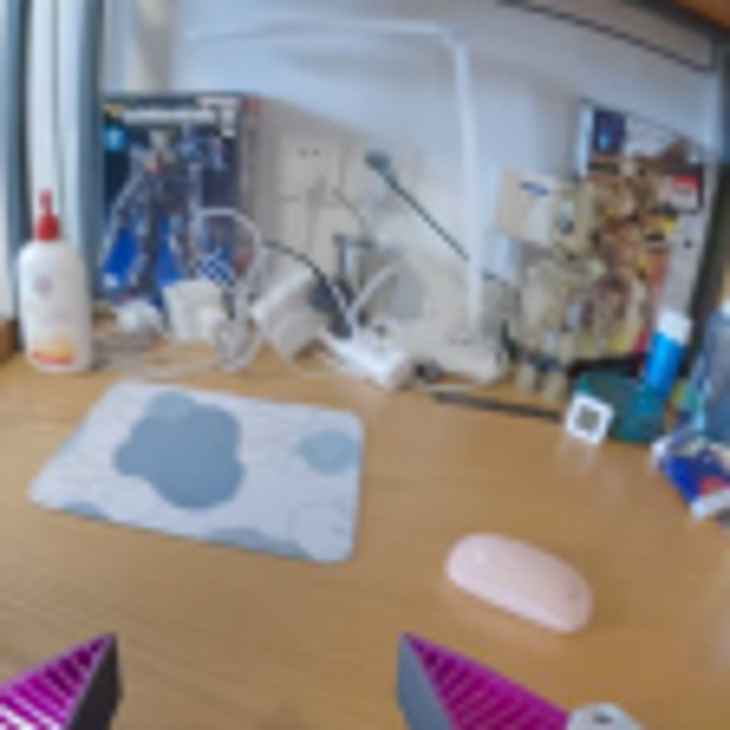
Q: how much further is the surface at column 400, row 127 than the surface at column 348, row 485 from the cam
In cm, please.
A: 23.4 centimeters
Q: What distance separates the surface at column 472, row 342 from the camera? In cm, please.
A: 79.6 centimeters
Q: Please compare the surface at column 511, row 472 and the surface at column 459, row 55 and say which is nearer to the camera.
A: the surface at column 511, row 472
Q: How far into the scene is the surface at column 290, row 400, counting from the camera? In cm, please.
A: 62.9 centimeters
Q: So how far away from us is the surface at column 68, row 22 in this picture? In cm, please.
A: 68.9 centimeters
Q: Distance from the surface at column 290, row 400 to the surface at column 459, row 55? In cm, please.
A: 50.1 centimeters
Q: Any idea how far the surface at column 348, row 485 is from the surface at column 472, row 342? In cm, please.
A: 36.2 centimeters
